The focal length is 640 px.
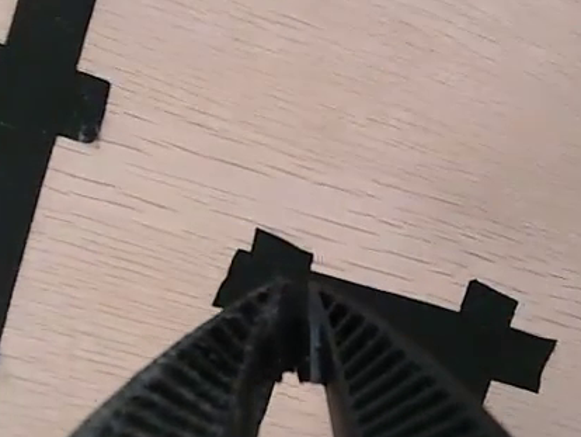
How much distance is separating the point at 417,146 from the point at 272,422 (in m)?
0.098

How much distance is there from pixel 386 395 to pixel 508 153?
0.126m

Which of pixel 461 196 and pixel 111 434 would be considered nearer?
pixel 111 434

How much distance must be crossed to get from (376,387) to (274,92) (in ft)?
0.367

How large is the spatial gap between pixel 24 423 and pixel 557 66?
7.69 inches

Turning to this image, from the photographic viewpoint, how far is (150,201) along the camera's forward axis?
0.190m

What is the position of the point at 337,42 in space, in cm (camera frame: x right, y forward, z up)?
(1.4, 19.0, 5.3)

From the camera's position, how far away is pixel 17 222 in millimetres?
186

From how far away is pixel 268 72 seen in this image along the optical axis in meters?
0.189

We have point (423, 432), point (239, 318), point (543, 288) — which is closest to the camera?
point (423, 432)

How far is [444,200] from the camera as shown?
200 mm

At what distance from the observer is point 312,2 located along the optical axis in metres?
0.188

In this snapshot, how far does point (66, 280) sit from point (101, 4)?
0.078 m

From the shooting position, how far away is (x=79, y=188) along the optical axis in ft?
0.613

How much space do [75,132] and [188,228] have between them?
4.1 centimetres

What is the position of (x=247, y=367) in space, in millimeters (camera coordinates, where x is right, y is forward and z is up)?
(-7, 107, -25)

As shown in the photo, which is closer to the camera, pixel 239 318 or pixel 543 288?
pixel 239 318

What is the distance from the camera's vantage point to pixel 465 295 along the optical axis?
205 mm

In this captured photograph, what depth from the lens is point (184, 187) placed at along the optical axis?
190 millimetres

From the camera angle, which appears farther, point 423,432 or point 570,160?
point 570,160

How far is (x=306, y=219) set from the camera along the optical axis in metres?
0.196

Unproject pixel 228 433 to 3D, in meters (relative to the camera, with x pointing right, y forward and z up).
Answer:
(-0.009, 0.095, -0.032)

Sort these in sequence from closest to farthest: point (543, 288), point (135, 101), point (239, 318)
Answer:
point (239, 318) → point (135, 101) → point (543, 288)
